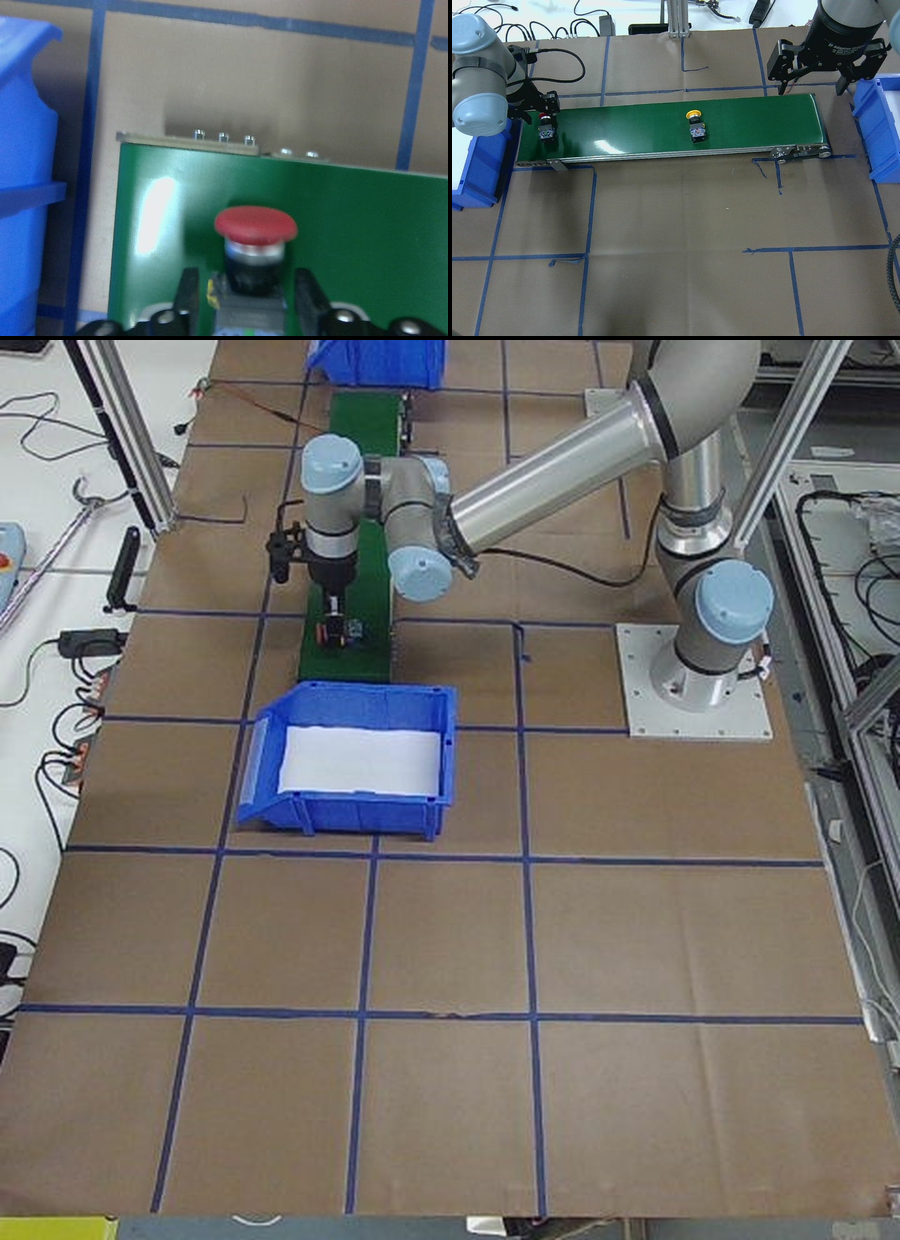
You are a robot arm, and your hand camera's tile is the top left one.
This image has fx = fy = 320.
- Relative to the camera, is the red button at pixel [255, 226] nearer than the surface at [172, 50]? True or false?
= true
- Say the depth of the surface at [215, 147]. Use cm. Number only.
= 17.7
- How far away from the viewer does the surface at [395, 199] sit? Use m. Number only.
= 0.176
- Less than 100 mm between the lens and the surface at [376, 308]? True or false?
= false
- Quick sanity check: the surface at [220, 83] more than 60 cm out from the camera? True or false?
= false
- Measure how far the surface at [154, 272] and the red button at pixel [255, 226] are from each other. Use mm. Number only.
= 67
